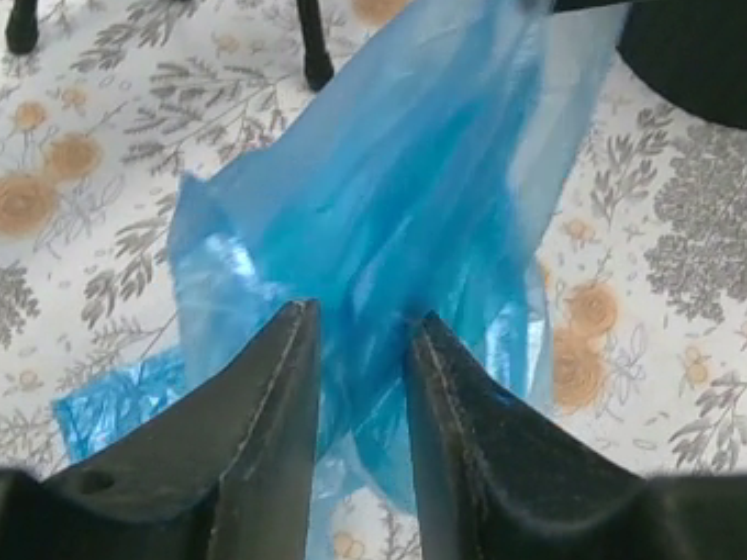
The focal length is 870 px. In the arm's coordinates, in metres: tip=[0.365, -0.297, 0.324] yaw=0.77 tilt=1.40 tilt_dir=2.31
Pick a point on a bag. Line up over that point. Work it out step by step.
Bag: at (398, 207)
Where the gripper would land: (361, 325)
Gap right in the picture ≈ 0.004 m
Gap up in the picture ≈ 0.014 m
Picture right, in the arm's axes = (cos(yaw), sin(yaw)) = (cos(0.77), sin(0.77)) = (0.718, 0.696)
Picture up, in the arm's axes = (-sin(yaw), cos(yaw)) = (-0.696, 0.718)
Move = gap right * picture right + gap up * picture up = 0.004 * (0.718, 0.696) + 0.014 * (-0.696, 0.718) = (-0.007, 0.013) m
New position = tip + move = (0.365, -0.297) + (-0.007, 0.013) = (0.358, -0.284) m
Distance to move = sqrt((-0.007)^2 + 0.013^2) = 0.015 m
Already lined up (within 0.02 m)? 0.015 < 0.02, so yes
